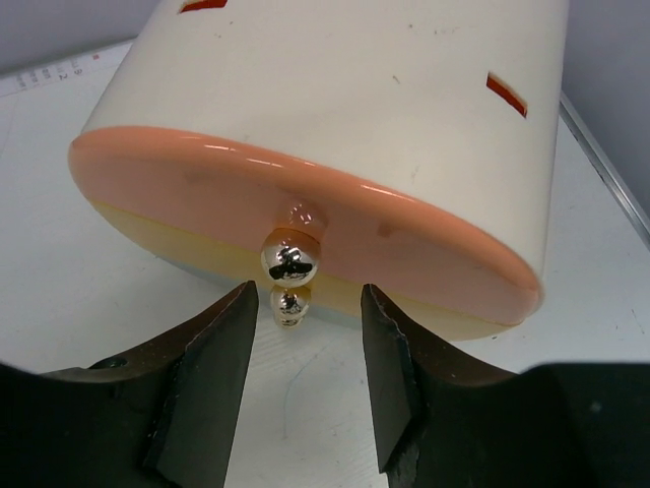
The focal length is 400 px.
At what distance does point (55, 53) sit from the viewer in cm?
41.9

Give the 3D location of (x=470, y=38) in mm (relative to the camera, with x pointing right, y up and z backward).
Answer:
(51, 74, -138)

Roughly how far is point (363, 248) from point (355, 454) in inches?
9.64

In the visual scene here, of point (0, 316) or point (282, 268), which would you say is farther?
point (0, 316)

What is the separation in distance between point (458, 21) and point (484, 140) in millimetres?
45

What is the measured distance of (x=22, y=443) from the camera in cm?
3.9

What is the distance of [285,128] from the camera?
0.376ft

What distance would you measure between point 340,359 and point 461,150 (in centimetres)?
25.4

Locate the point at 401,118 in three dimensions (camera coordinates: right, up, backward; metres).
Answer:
(0.023, 0.040, -0.121)

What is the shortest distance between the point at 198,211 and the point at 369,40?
88mm

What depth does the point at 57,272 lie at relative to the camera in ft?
1.133

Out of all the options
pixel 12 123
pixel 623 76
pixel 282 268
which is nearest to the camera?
pixel 282 268

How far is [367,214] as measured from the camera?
0.122 m

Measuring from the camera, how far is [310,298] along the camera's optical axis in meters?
0.220

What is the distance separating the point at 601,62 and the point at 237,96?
1.565ft

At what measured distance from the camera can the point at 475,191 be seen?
12.5 cm

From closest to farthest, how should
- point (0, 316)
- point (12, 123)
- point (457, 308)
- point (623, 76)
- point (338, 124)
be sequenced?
1. point (338, 124)
2. point (457, 308)
3. point (0, 316)
4. point (12, 123)
5. point (623, 76)

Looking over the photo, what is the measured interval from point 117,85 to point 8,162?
1.056ft

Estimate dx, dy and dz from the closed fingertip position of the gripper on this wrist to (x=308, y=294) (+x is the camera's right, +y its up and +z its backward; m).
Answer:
(-0.003, -0.007, -0.066)

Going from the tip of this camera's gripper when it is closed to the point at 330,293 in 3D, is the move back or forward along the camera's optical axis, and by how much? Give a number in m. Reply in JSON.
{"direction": "forward", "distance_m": 0.067}

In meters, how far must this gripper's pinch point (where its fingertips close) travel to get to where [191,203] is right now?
0.056

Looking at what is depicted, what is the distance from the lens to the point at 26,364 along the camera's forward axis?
12.70 inches

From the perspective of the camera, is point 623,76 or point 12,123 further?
point 623,76

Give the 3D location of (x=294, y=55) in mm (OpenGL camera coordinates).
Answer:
(-10, 61, -125)

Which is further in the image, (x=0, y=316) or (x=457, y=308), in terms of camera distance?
(x=0, y=316)

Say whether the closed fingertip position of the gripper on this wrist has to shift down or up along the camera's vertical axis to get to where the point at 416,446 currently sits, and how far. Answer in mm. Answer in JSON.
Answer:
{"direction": "down", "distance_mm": 17}

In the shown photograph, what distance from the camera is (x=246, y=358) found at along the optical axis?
13.3 cm
